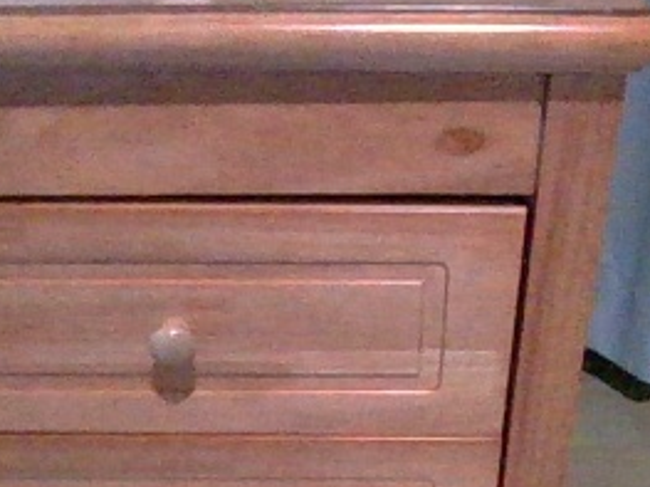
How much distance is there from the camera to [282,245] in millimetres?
523

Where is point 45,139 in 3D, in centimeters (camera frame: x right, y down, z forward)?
(-13.7, -5.0, 49.9)

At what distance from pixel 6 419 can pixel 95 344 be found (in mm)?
78

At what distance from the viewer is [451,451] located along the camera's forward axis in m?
0.578

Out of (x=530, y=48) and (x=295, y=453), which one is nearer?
(x=530, y=48)

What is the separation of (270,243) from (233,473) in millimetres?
156

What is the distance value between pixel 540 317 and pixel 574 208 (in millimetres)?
66

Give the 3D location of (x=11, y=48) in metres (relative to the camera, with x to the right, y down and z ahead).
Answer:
(-0.143, -0.088, 0.466)

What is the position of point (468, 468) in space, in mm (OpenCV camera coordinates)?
(87, 136, 583)

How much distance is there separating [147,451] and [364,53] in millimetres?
274

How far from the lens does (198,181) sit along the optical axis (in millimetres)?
506

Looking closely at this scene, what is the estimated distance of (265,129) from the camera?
0.490 metres

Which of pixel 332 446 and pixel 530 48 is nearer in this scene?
pixel 530 48

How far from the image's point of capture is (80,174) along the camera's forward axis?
0.508 meters

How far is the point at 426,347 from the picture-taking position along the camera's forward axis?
0.546m

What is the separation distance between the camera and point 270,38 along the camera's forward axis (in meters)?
0.456

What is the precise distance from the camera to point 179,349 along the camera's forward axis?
0.552 metres

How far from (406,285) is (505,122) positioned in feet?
0.333

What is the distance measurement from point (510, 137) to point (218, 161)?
5.69 inches

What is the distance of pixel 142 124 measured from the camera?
49.3 cm
